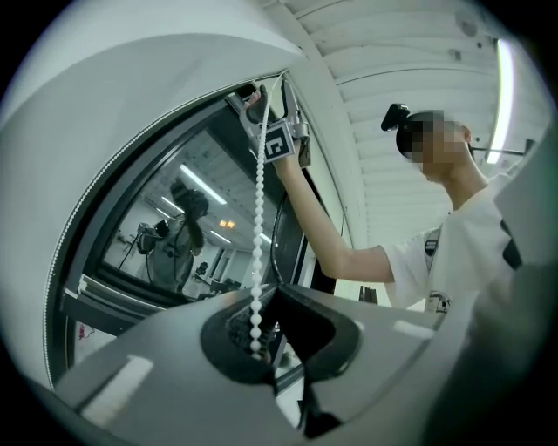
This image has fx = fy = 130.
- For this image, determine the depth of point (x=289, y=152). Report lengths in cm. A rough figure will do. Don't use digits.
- twenty centimetres
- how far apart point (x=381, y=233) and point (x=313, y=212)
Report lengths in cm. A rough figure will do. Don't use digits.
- two hundred ninety-four centimetres
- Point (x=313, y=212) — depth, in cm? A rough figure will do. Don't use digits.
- twenty-seven centimetres
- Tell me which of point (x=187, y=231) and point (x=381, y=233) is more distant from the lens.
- point (x=381, y=233)
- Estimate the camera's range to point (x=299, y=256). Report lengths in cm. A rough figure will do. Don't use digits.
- seventy-three centimetres
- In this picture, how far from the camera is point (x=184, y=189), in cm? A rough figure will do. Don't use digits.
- thirty centimetres
